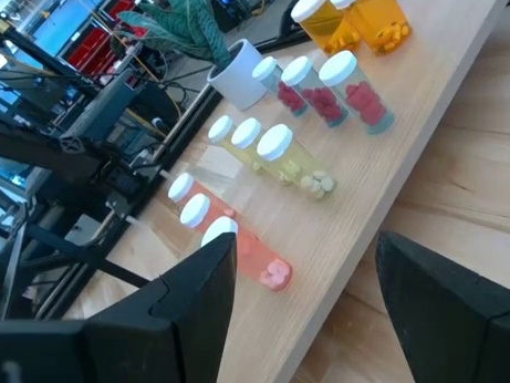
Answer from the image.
In the camera image, which one lacks the other on its right side: the small bottle near (342,76) or the round white cap near (195,210)?
the small bottle
Would a rightward swipe starting at the round white cap near (195,210), as seen by the camera, head toward the small bottle near (342,76)?
yes
Trimming the image from the bottom edge upward, which of the round white cap near (195,210) or the small bottle near (342,76) stays visible longer?
the small bottle
